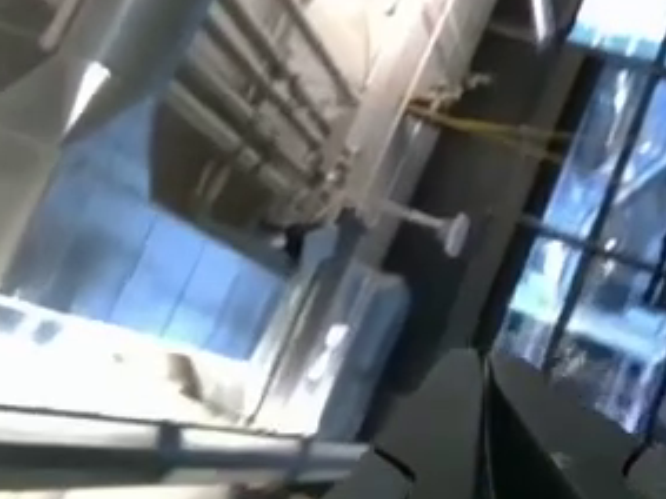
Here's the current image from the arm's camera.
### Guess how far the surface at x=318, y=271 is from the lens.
4399 mm.

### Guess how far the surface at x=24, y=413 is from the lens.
2136 mm.

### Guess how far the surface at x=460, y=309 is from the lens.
5053 mm.

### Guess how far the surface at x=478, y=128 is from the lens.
5190 mm.

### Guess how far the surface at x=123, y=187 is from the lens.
2495 mm.

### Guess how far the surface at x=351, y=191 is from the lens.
4779 mm.

